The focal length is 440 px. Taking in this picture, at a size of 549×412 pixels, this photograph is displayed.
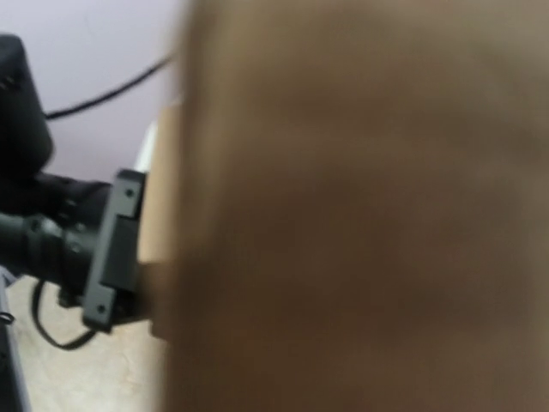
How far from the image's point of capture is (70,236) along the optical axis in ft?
0.623

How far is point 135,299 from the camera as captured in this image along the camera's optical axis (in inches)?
6.63

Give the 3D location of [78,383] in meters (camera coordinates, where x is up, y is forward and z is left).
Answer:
(-0.198, 0.446, 0.214)

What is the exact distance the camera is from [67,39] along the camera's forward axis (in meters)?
0.593

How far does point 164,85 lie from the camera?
2.344 feet

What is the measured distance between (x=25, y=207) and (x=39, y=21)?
498 mm

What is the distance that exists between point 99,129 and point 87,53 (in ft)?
0.402

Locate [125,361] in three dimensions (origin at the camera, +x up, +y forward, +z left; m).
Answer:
(-0.172, 0.455, 0.160)

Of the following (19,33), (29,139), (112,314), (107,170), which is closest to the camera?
(112,314)

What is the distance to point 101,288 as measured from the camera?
158 millimetres

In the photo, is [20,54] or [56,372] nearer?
[20,54]

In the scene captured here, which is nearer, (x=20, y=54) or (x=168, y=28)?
(x=20, y=54)

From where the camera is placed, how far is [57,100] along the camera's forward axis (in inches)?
24.42

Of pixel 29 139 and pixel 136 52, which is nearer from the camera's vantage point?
pixel 29 139

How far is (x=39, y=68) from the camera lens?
0.585 meters

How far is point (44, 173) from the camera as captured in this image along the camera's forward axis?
21.2 cm

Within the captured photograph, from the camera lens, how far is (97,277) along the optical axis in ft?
0.520

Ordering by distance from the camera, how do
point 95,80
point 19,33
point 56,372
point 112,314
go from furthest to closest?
point 95,80
point 19,33
point 56,372
point 112,314

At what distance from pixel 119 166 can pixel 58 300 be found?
0.556 metres

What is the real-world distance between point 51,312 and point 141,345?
176mm

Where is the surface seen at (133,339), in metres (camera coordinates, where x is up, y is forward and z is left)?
(-0.153, 0.478, 0.157)

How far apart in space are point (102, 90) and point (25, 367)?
0.423m

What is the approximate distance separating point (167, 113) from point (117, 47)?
622mm
